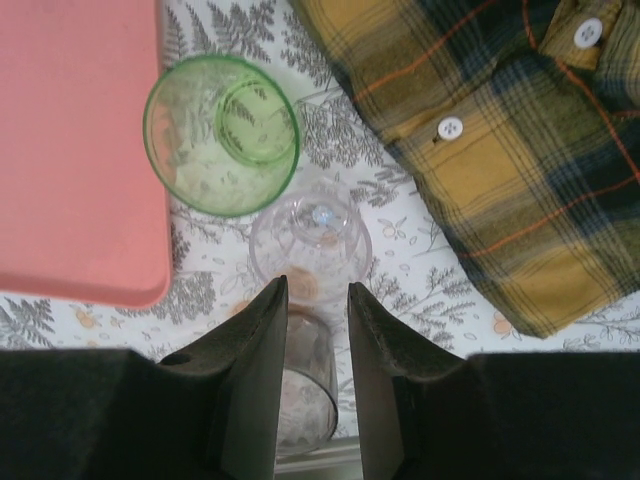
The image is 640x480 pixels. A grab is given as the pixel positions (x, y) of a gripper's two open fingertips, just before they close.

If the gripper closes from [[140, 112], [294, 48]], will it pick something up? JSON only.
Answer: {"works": true}

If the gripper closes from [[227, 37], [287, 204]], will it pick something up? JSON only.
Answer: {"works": true}

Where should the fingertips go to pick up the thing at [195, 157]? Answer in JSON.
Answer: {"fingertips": [[192, 48], [273, 209]]}

